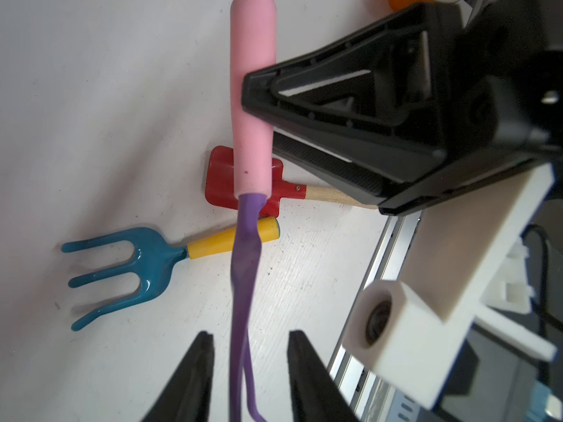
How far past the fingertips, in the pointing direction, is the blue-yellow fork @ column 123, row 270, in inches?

~5.0 inches

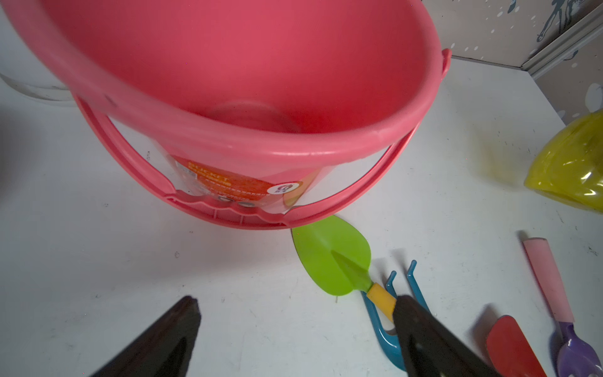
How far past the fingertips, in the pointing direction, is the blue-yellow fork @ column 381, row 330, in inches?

~2.9 inches

